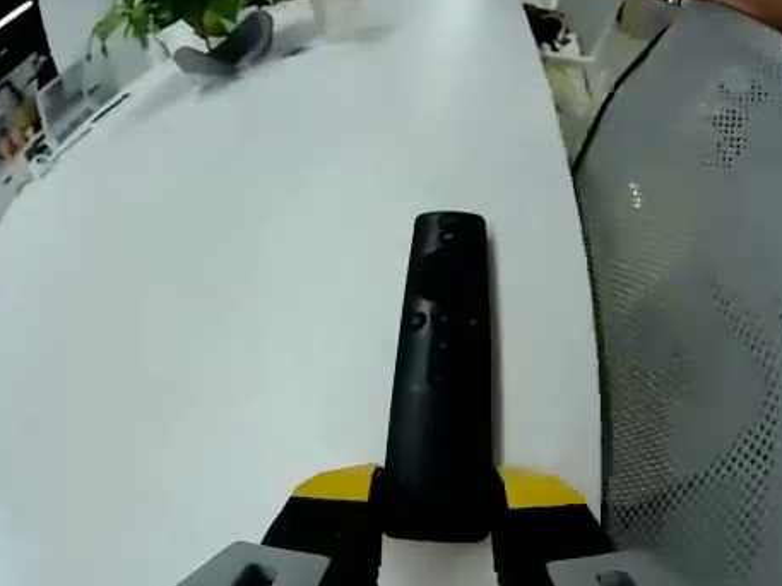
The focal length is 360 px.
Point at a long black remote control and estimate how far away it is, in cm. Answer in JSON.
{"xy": [440, 480], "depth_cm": 10.2}
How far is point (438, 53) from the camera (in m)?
0.392
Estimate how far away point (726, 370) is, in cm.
11.3
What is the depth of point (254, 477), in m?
0.123
